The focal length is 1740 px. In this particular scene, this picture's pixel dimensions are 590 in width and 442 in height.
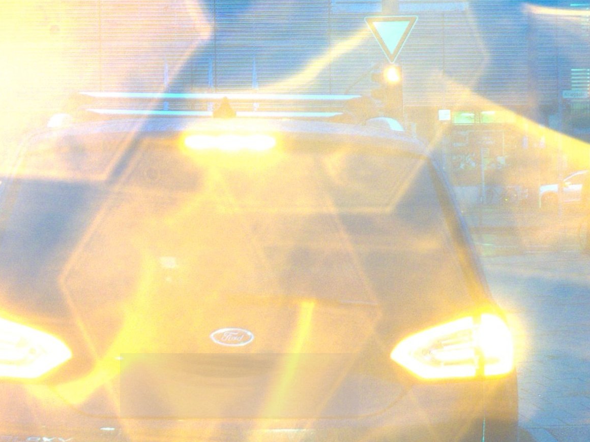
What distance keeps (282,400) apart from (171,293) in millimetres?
418

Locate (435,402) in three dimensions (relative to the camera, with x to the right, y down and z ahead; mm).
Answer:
(381, 490, 4739)

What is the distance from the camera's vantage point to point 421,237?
4.74 meters

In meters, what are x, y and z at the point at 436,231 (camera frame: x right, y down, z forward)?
(0.39, 0.03, 4.83)

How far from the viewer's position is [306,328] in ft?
15.5

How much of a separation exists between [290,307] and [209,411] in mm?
352

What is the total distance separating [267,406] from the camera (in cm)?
472

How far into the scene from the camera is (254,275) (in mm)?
4700

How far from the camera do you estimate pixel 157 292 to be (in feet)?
15.5

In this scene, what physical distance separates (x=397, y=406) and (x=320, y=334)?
29 cm

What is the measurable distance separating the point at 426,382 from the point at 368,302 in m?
0.32

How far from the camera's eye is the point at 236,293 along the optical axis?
472 centimetres

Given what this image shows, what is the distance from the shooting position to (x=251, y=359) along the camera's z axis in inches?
186

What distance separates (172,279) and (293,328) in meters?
0.35

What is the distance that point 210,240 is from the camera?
15.4 feet

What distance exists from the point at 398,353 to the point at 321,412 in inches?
10.3

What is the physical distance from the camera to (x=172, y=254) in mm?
4718

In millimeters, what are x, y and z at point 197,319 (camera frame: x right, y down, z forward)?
(-265, 266, 4746)
